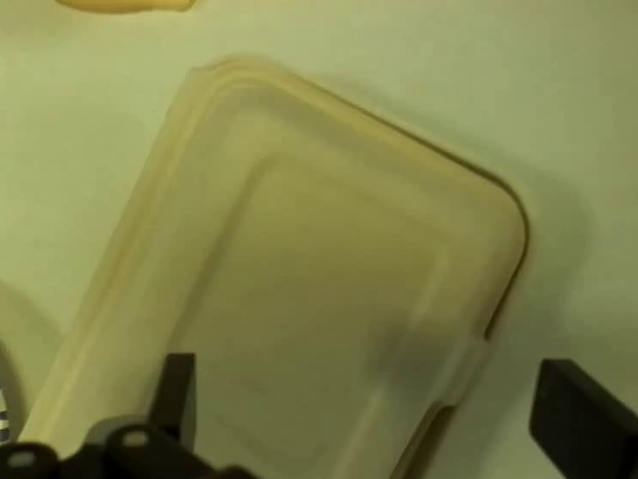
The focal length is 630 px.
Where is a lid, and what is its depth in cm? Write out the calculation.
Pixel: (314, 252)
Edge pixels: (114, 234), (460, 393)
Apparent span = √((460 − 114)² + (393 − 234)²) = 381 px
Real span ≈ 18.1 cm
Distance from the camera = focal length × real span / apparent span = 630 × 18.1 / 381 = 29.9 cm
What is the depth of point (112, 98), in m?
0.29
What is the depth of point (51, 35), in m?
0.28
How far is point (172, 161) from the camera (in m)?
0.28
